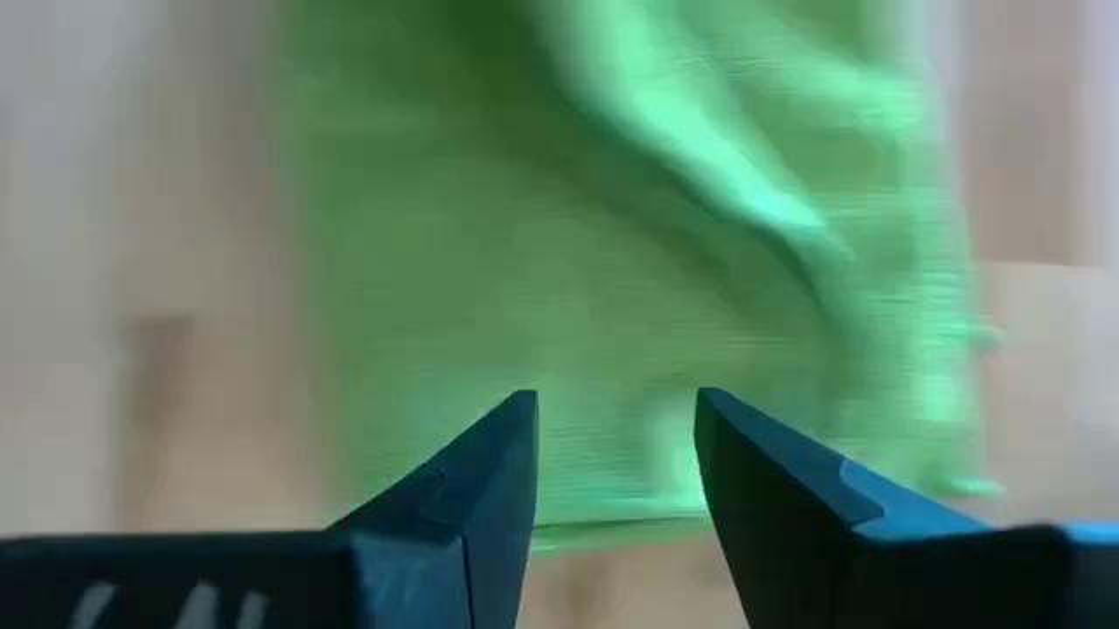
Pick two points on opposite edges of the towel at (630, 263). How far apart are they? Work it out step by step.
True span: about 18.0 cm
Opposite edges: (309, 280), (965, 246)
Span in the image = sqrt((965 - 309)^2 + (280 - 246)^2) = 657 px
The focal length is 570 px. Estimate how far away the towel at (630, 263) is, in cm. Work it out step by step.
Distance = focal length * true span / span in the image = 570 * 18.0 / 657 = 15.6 cm
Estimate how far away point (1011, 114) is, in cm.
15.6
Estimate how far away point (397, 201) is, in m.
0.15
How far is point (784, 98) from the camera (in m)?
0.15
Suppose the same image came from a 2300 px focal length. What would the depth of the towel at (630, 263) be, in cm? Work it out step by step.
Distance = focal length * true span / span in the image = 2300 * 18.0 / 657 = 63.0 cm
